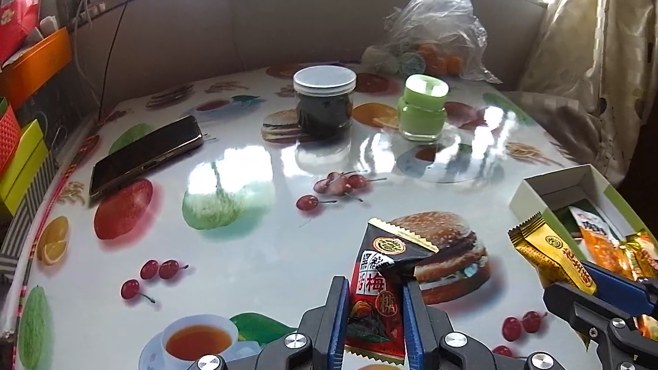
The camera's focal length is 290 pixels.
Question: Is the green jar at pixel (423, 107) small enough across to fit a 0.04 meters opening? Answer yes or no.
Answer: no

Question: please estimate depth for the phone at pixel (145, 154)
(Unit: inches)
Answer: approx. 10.0 inches

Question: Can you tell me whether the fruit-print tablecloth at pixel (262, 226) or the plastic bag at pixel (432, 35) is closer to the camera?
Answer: the fruit-print tablecloth

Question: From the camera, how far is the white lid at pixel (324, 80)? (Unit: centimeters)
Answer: approx. 28.3 centimeters

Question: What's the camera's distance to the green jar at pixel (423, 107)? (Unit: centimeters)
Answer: approx. 29.0 centimeters

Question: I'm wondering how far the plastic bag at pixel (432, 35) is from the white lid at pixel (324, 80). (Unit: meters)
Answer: approx. 0.239 meters

